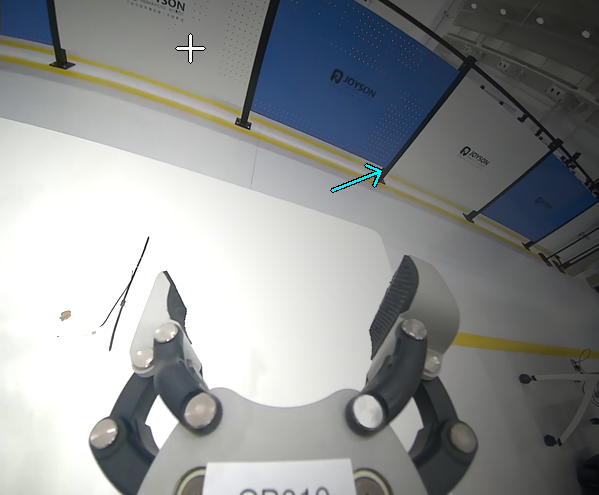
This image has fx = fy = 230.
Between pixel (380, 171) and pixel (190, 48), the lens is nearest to pixel (190, 48).
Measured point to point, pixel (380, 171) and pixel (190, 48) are 1.91m apart.
